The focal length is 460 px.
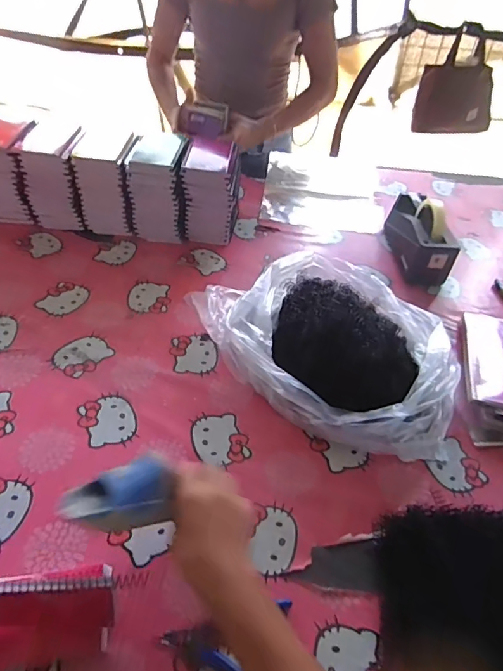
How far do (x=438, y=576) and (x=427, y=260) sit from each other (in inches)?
21.25

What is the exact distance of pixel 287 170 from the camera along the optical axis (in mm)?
1192

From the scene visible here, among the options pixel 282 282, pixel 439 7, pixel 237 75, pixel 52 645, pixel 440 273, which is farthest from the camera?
pixel 439 7

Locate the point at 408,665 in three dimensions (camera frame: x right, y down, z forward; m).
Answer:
(0.159, 0.334, 0.464)

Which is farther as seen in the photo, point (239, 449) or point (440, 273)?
point (440, 273)

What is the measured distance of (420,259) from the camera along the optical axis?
0.85m

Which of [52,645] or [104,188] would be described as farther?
[104,188]

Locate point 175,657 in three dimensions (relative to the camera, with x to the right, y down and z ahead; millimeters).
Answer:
(-75, 317, 451)

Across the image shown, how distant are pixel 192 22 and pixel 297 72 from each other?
0.31 meters

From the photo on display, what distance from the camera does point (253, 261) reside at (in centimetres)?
90.8

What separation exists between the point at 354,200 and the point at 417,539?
796mm

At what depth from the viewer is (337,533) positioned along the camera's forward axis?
1.791 ft

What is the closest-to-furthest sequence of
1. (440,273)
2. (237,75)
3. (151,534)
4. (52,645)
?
1. (52,645)
2. (151,534)
3. (440,273)
4. (237,75)

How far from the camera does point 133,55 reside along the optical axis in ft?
5.21

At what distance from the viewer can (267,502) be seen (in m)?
0.57

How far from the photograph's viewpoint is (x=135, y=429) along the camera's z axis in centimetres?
63.0

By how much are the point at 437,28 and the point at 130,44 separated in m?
1.04

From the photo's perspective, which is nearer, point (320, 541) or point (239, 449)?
point (320, 541)

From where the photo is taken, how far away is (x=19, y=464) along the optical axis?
1.907 ft

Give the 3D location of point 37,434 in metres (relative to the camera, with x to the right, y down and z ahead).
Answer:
(-0.287, 0.132, 0.613)

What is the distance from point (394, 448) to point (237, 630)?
30.6 centimetres

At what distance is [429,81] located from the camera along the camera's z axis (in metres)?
1.63

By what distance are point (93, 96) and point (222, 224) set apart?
114.6 cm
